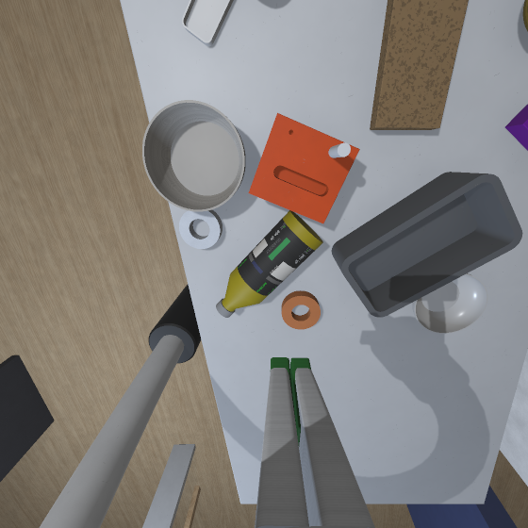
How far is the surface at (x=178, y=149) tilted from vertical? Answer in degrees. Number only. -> 90
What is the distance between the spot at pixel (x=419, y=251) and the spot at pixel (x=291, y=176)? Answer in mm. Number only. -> 233
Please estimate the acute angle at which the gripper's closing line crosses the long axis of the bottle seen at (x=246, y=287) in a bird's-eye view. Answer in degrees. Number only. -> 48
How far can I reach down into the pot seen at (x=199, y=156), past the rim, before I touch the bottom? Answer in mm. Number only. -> 53
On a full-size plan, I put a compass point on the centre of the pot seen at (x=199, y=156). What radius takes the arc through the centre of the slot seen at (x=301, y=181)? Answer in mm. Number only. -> 137
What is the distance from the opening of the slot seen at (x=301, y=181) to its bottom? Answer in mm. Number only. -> 17
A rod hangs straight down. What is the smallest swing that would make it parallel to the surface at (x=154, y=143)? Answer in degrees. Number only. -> 9
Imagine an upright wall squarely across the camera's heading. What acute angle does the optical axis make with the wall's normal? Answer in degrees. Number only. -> 69
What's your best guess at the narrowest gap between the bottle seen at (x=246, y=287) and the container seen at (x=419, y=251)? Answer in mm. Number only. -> 27
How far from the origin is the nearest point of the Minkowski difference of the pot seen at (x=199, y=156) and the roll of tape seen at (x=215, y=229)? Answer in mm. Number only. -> 9
